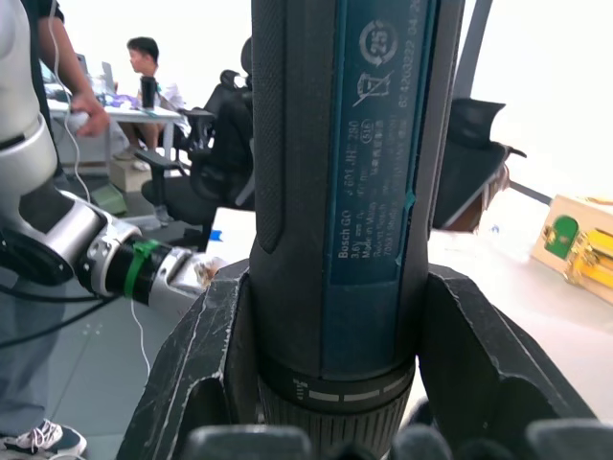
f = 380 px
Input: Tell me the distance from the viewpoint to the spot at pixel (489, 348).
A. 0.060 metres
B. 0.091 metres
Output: A.
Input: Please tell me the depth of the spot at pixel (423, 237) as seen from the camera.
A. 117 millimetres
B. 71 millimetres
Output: B.
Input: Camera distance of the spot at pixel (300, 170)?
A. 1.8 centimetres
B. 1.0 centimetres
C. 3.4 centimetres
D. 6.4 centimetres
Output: D.
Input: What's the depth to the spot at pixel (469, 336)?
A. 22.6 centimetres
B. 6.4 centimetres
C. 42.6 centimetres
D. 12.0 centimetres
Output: B.
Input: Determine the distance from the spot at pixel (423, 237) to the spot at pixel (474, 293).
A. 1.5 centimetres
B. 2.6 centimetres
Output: A.
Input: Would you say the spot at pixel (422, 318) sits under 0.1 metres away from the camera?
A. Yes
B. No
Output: A.
